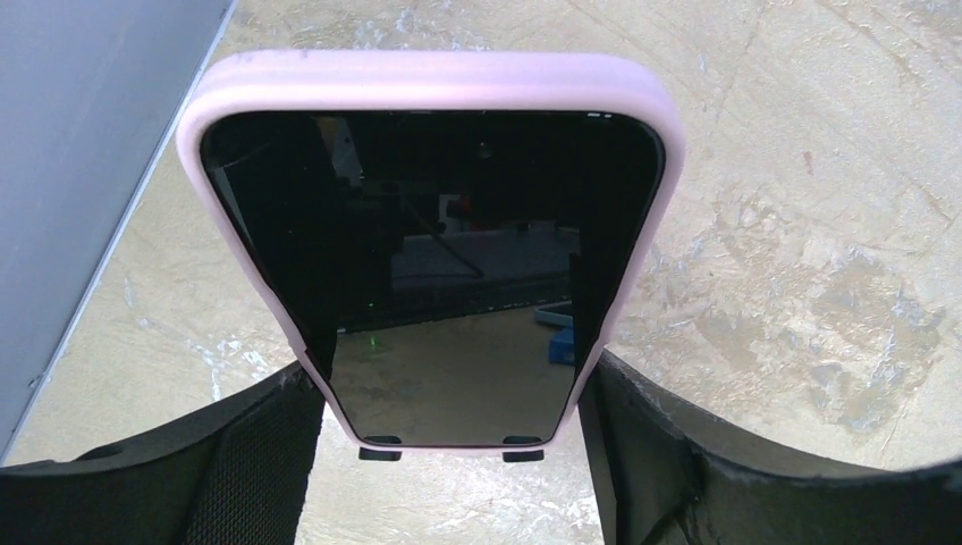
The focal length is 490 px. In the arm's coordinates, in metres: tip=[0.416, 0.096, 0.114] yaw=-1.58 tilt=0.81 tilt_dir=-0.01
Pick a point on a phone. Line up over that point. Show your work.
Phone: at (436, 261)
Going straight down, the gripper lands at: (462, 359)
Error right in the picture ≈ -0.002 m
Error up in the picture ≈ 0.030 m
Picture right, in the arm's axes = (cos(yaw), sin(yaw)) = (cos(-1.58), sin(-1.58)) = (-0.009, -1.000)
Picture up, in the arm's axes = (-sin(yaw), cos(yaw)) = (1.000, -0.009)
Move = error right · picture right + error up · picture up = -0.002 · (-0.009, -1.000) + 0.030 · (1.000, -0.009) = (0.030, 0.002) m
Target = tip + move = (0.416, 0.096) + (0.030, 0.002) = (0.446, 0.098) m
Distance to move = √(0.030² + 0.002²) = 0.030 m
Lined up to begin with (within 0.02 m)? 0.030 ≥ 0.02, so no
